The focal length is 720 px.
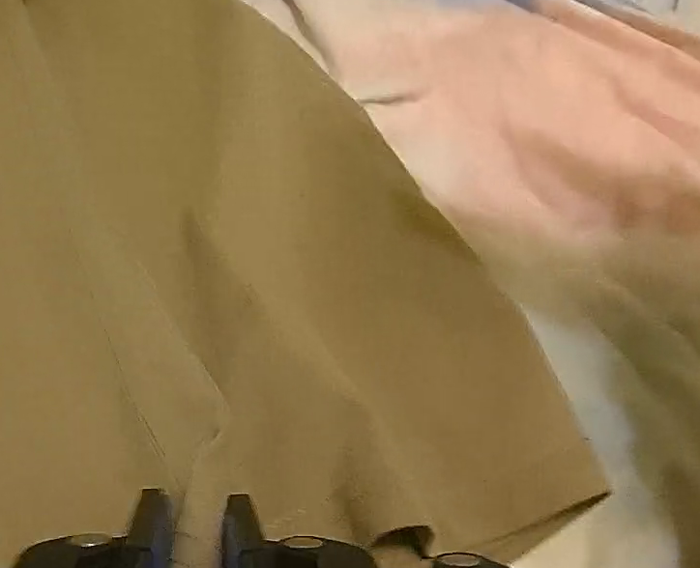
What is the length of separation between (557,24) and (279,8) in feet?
0.601

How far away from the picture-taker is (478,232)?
0.285m

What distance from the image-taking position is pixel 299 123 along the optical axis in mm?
287

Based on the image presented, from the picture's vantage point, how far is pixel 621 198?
1.024 ft

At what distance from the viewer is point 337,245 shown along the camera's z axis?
0.788 ft

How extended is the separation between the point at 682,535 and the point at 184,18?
1.069 ft

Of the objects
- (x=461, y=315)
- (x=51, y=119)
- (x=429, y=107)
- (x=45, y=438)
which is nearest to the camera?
(x=45, y=438)

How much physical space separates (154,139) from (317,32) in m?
0.156

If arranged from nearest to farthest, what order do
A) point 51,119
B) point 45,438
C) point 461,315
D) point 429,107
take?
1. point 45,438
2. point 461,315
3. point 51,119
4. point 429,107

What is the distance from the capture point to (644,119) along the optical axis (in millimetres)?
360

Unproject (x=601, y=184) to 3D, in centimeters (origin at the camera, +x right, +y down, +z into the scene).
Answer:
(11.8, -4.6, 31.8)

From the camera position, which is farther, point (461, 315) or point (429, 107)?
point (429, 107)

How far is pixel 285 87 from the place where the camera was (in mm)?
303

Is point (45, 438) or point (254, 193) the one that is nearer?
point (45, 438)

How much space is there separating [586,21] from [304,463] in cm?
38.6

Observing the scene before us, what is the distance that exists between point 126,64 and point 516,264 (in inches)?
7.77

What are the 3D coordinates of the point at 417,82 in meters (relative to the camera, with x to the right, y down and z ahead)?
(0.038, -0.105, 0.367)

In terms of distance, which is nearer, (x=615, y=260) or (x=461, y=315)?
(x=461, y=315)

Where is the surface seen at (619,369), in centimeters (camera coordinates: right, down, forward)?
(9.8, 2.8, 24.4)

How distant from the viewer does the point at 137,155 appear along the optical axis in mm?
267

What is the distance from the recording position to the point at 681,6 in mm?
531

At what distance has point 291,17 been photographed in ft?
1.338

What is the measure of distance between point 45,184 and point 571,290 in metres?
0.200
